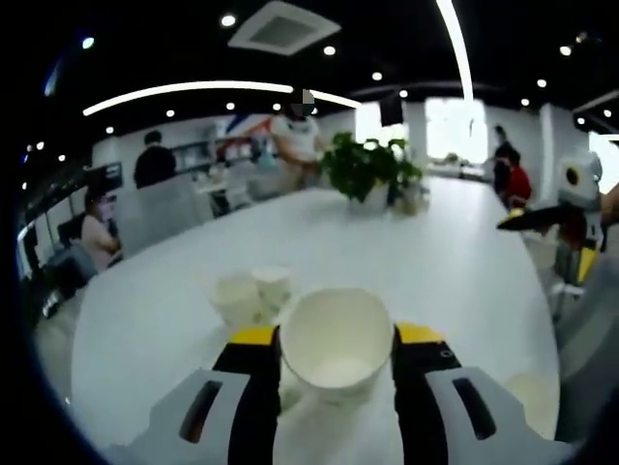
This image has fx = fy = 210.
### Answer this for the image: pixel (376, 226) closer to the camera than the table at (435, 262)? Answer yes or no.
No

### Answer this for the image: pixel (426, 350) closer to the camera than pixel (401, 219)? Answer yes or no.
Yes

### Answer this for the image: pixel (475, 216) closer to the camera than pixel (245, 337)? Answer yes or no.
No

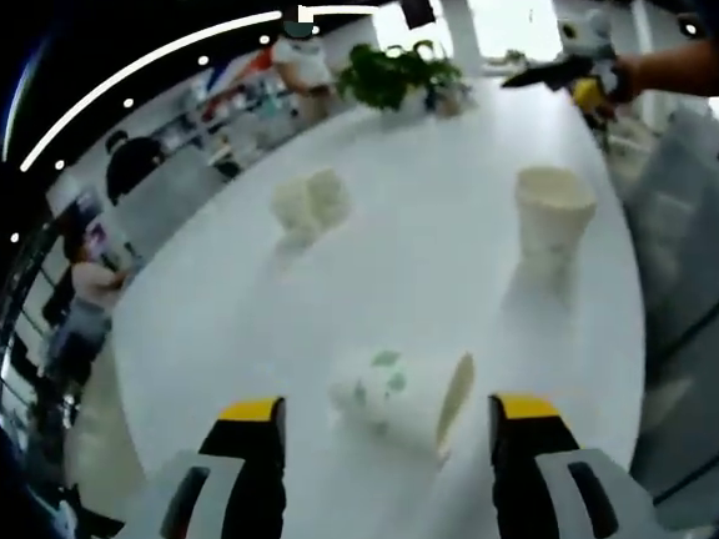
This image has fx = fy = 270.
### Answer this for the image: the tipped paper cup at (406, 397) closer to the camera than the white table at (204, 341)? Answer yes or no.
Yes

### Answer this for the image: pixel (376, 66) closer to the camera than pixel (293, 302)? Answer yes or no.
No

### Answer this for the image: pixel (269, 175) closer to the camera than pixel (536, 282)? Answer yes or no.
No

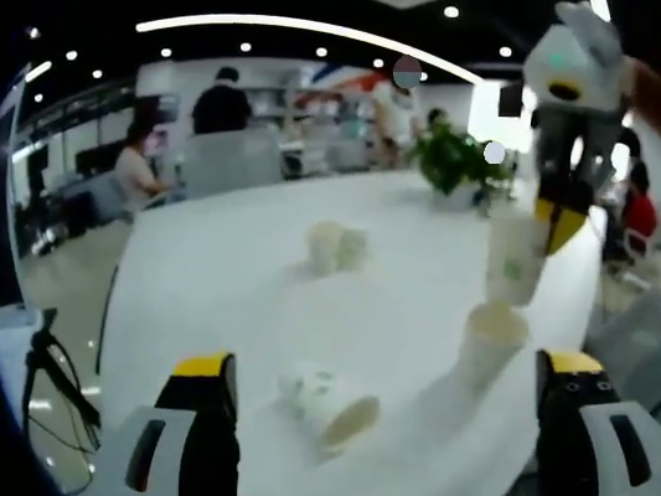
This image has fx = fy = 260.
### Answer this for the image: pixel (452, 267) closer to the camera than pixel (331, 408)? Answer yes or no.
No

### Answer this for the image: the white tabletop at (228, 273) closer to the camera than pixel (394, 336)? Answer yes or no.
No

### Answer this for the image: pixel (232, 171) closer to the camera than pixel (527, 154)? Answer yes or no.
Yes

